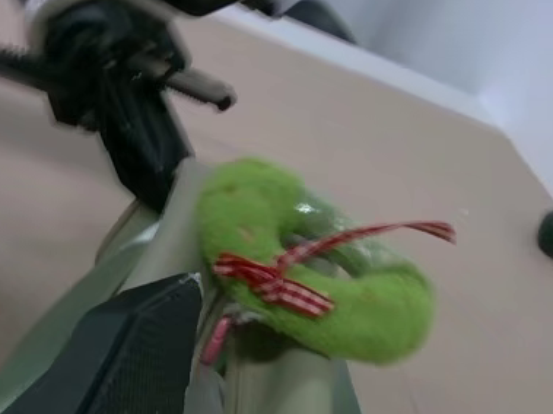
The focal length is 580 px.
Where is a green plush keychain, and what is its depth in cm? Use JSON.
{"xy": [372, 315], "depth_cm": 17.0}
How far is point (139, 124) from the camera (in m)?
0.253
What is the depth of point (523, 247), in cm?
64.1
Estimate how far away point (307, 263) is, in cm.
17.9
